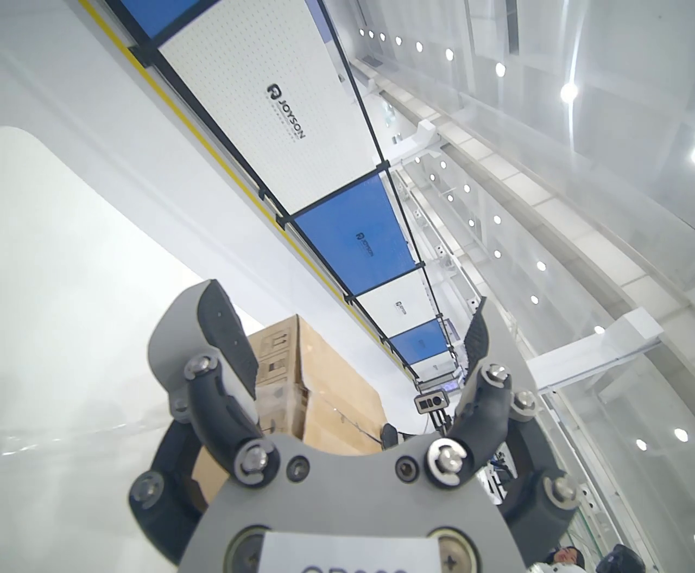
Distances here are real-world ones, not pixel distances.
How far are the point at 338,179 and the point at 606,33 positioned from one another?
7.169 meters

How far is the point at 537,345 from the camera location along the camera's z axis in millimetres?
8250

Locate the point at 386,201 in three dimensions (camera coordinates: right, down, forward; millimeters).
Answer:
(321, -856, 2594)

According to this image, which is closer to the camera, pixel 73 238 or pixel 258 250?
pixel 73 238

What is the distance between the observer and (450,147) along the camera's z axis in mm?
10031

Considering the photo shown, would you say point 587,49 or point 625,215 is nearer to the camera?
point 587,49

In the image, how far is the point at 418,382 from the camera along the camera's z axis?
6.209 metres

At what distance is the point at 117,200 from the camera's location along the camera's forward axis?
3.307 ft

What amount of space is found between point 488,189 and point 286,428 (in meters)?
10.745

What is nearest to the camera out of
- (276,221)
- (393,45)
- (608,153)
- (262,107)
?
(262,107)

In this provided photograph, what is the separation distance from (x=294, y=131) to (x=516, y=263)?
934.4cm

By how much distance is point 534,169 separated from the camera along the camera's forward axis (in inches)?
316.99

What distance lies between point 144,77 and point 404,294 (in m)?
3.308

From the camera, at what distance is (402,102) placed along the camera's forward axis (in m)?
9.127

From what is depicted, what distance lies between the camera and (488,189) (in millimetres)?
9135

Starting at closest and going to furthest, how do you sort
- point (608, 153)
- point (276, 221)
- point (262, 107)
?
point (262, 107)
point (276, 221)
point (608, 153)

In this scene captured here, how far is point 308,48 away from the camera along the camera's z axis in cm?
159.8

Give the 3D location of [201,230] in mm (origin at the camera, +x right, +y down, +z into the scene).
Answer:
(-856, -314, 1422)

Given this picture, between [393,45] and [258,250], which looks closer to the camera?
[258,250]

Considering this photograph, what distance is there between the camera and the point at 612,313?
6.675 metres

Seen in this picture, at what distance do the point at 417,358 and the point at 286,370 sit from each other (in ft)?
17.725

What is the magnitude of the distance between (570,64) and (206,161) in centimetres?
841.1

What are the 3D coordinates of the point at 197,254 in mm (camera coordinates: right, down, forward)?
(-818, -168, 1326)
